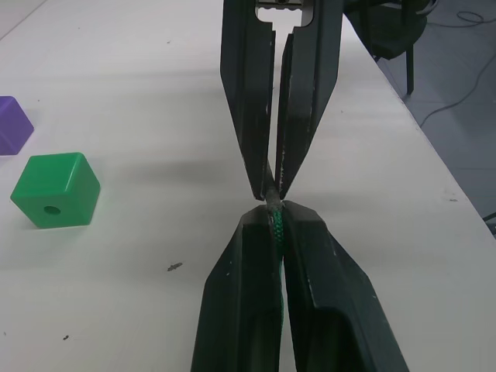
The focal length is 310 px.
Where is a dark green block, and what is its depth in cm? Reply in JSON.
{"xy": [56, 190], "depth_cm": 14.7}
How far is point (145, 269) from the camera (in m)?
0.147
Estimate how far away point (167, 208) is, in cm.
17.2
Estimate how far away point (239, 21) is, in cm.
9.1
